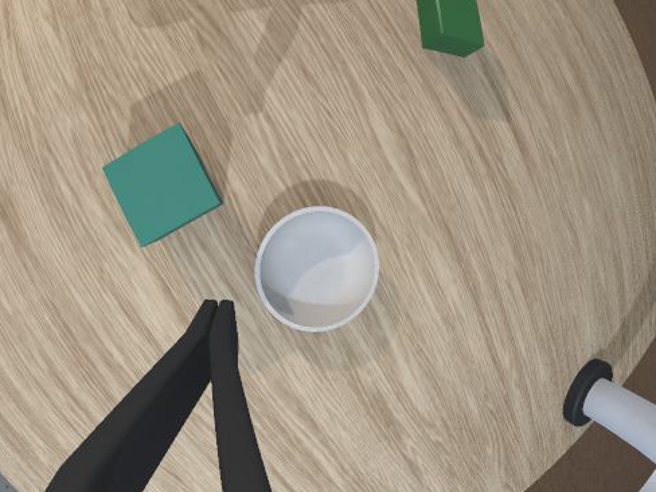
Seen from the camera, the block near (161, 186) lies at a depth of 16.3 cm.
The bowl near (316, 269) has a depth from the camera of 23.4 cm.
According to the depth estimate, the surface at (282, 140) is 22.3 cm from the camera.
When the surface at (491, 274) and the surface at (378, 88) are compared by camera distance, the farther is the surface at (491, 274).
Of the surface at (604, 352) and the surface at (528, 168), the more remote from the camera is the surface at (604, 352).
